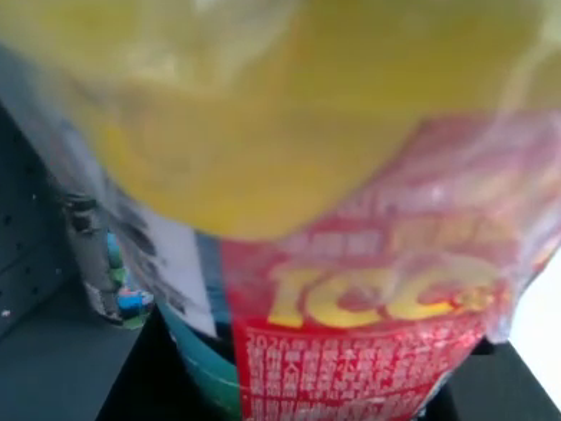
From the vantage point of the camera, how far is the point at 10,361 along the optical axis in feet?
1.030

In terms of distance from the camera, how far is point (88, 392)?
315 mm

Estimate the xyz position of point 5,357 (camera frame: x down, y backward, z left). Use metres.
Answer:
(0.101, -0.314, 0.189)

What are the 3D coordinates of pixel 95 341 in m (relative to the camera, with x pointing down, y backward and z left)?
(0.097, -0.343, 0.137)

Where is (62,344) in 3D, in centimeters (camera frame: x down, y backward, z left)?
(9.7, -33.5, 15.8)

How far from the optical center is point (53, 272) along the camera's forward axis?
1.119 ft

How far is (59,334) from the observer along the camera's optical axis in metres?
0.339

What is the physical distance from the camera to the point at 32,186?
297 millimetres

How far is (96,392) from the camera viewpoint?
31.6 centimetres

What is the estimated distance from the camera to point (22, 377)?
12.21 inches

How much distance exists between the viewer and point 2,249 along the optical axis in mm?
291

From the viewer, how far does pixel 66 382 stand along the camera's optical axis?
12.46 inches
